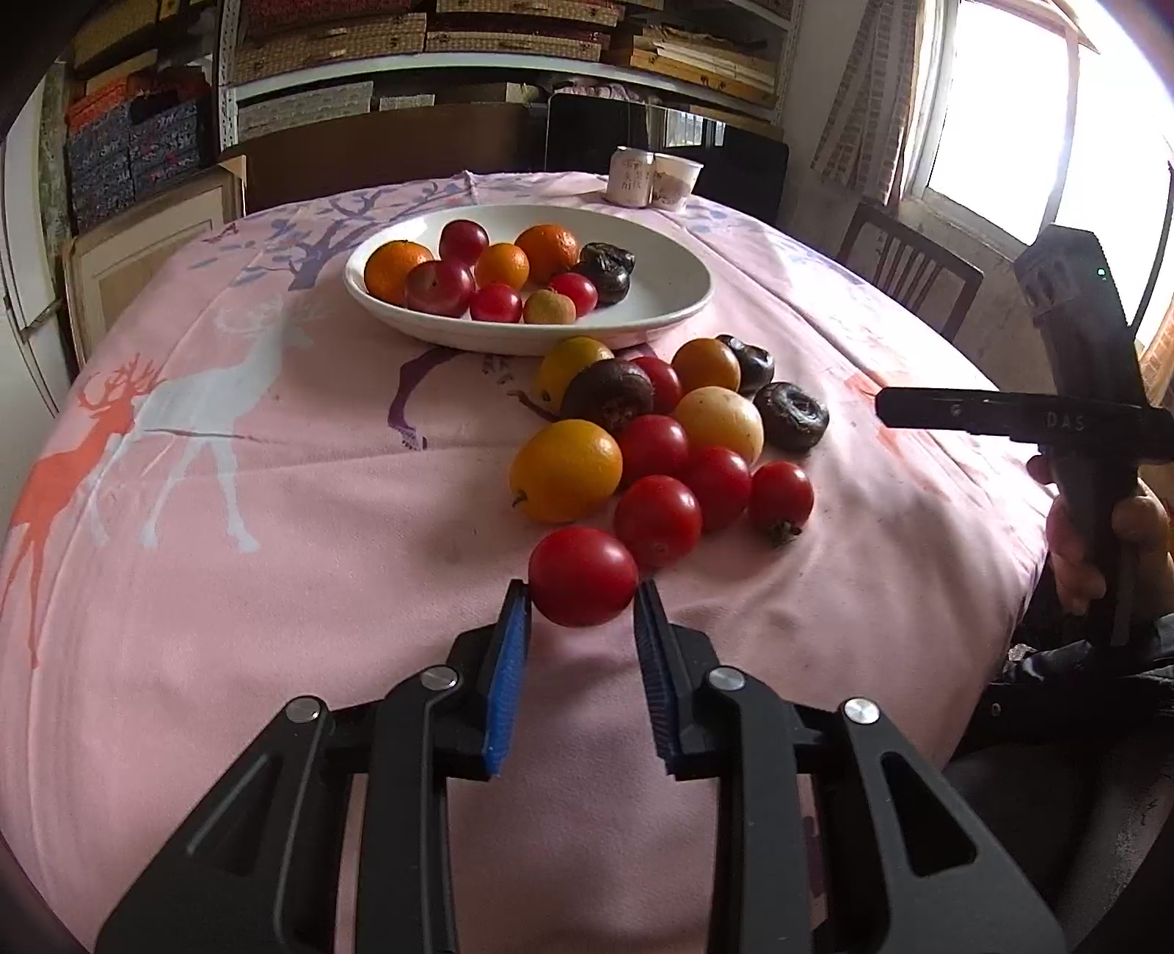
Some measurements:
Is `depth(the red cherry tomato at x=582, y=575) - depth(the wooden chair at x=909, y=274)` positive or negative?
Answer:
Negative.
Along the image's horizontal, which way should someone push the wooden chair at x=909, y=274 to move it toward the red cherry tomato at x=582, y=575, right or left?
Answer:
Left.
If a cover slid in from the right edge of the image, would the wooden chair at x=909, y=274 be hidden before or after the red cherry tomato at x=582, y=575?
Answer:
Before.
